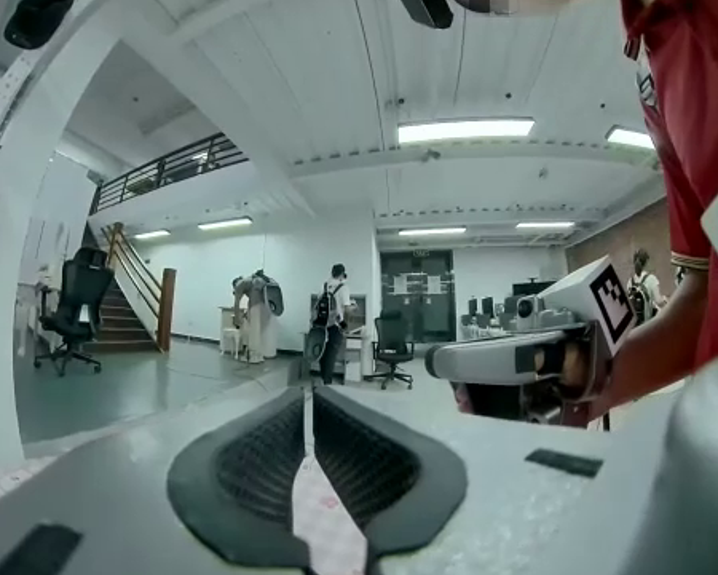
[INFO] the point at column 144, row 288 depth from viewpoint (m): 3.24
[INFO] staircase (x, y): column 133, row 302
